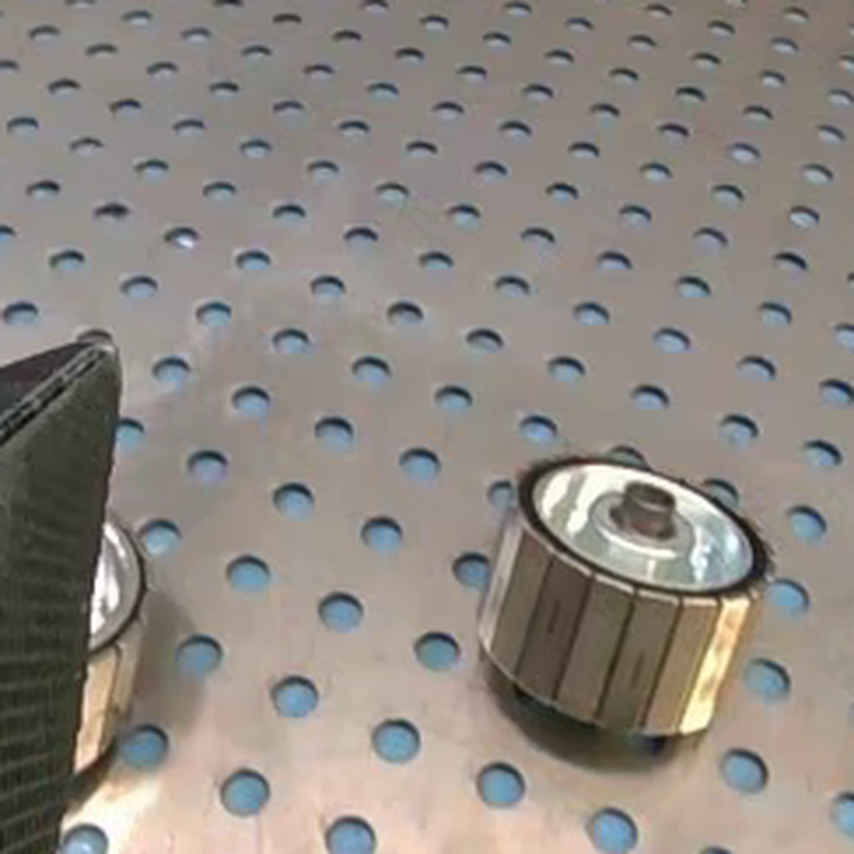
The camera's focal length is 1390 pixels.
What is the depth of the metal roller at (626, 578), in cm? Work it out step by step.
Real size: about 3.5 cm
Opposite edges: (574, 718), (665, 476)
Size in pixels = sqrt((665 - 574)^2 + (718 - 476)^2) = 259 px
Distance = focal length * real size / size in pixels = 1390 * 3.5 / 259 = 18.8 cm
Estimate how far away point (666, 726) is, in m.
0.186
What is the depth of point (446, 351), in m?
0.241
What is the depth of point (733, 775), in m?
0.188
